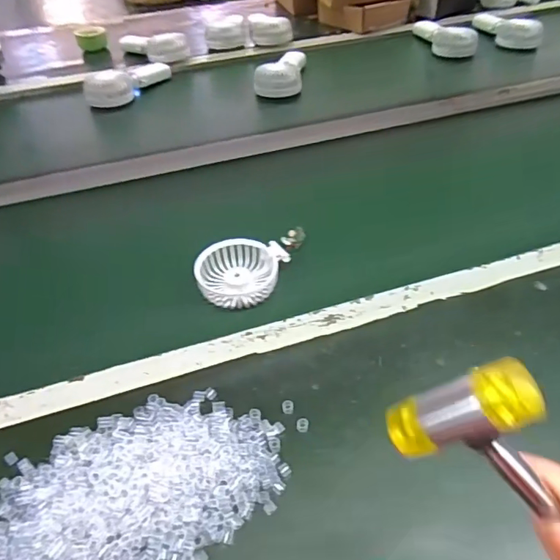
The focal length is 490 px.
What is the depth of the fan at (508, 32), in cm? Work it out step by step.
Edge pixels: (472, 25), (543, 34)
Real size ≈ 16.1 cm
Size in the image = √((543 - 472)² + (34 - 25)²) = 72 px
Distance = focal length × real size / size in the image = 490 × 16.1 / 72 = 109.6 cm
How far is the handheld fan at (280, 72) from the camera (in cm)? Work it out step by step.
Edge pixels: (253, 75), (301, 75)
Real size ≈ 9.5 cm
Size in the image = 301 - 253 = 48 px
Distance = focal length × real size / size in the image = 490 × 9.5 / 48 = 97.0 cm
